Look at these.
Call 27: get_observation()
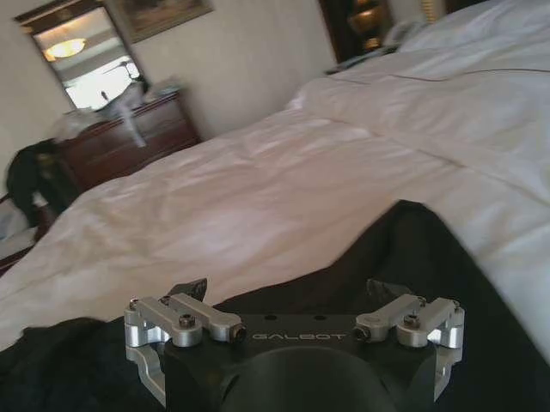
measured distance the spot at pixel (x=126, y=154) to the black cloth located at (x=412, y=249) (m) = 3.02
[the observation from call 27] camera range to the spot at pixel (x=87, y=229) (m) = 1.01
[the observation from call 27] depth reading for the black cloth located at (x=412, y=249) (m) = 0.31
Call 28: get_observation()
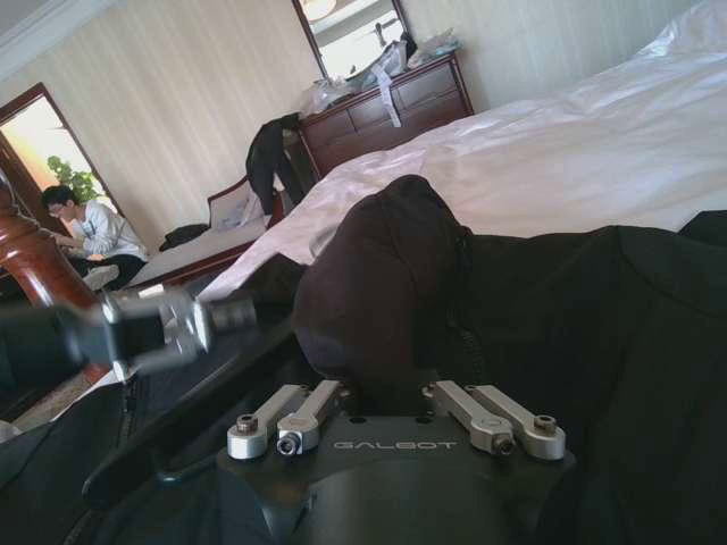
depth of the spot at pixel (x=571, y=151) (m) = 0.64
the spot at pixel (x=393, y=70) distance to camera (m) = 2.90
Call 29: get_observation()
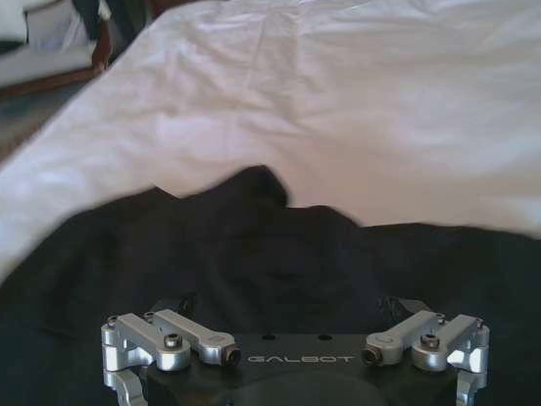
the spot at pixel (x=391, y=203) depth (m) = 0.36
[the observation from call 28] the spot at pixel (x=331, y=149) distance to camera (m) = 3.18
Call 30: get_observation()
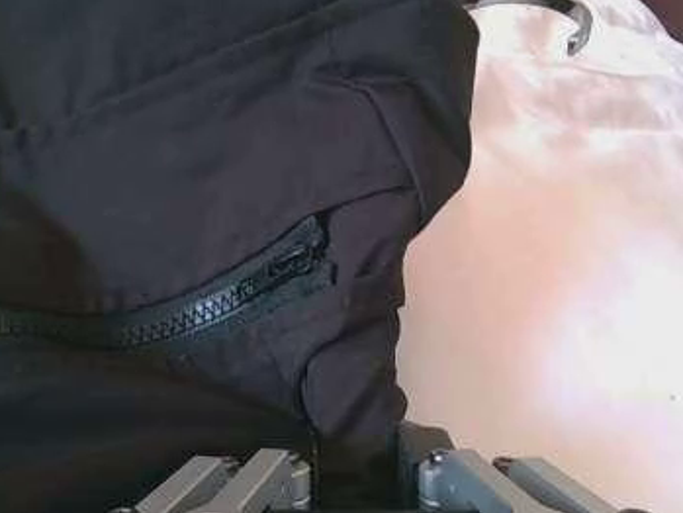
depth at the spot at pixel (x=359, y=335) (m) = 0.21
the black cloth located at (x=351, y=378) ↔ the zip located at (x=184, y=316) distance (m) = 0.05
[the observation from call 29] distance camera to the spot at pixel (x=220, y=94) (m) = 0.63
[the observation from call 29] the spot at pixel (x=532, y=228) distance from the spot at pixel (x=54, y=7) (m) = 3.81
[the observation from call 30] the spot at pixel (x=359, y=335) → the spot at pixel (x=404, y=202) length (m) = 0.04
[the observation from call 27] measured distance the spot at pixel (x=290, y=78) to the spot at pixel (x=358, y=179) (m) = 3.19
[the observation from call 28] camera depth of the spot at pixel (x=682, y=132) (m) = 0.53
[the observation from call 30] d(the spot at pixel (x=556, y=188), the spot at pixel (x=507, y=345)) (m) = 0.17
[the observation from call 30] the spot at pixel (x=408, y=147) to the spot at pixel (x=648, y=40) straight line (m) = 1.17
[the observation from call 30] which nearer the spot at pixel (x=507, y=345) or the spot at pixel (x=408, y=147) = spot at pixel (x=408, y=147)
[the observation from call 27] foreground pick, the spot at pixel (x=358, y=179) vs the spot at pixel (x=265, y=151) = spot at pixel (x=358, y=179)
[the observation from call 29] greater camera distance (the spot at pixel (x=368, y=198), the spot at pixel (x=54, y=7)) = spot at pixel (x=54, y=7)
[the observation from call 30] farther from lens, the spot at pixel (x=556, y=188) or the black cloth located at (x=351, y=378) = spot at pixel (x=556, y=188)
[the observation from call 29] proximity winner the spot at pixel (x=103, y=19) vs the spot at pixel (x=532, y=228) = spot at pixel (x=532, y=228)
